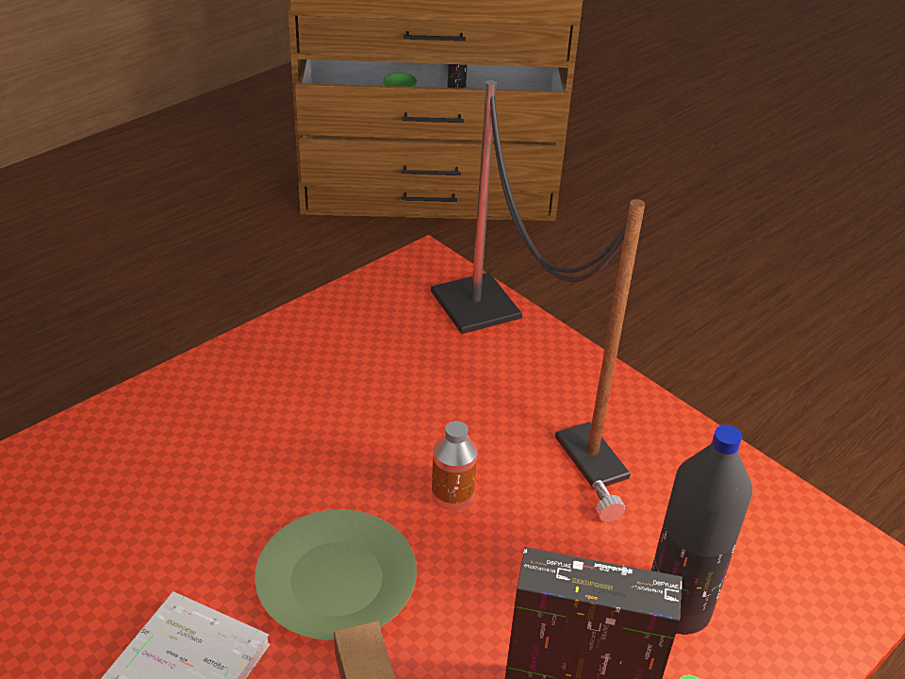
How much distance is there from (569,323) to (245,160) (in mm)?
1253

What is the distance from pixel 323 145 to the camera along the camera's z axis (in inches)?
112.27

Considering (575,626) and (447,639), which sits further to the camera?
(447,639)

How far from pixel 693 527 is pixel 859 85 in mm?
3282

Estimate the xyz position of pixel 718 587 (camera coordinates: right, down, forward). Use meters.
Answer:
(0.325, 0.303, 1.284)

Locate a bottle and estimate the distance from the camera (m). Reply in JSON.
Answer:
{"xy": [704, 525], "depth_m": 1.195}

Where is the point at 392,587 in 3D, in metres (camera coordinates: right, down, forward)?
(-0.077, 0.317, 1.350)

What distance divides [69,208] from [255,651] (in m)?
2.211

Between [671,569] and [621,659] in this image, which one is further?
[671,569]

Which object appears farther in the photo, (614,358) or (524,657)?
(614,358)

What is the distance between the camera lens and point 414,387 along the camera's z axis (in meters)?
1.658

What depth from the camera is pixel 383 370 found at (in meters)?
1.686

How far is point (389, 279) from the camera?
1.872m

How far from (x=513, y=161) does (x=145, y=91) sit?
140.5cm

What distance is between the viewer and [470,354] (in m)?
1.725

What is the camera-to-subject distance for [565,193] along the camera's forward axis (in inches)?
130.22

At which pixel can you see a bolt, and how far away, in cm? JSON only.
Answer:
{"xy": [607, 504], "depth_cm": 144.0}

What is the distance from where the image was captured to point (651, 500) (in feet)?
4.909

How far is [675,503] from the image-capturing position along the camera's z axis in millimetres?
1216
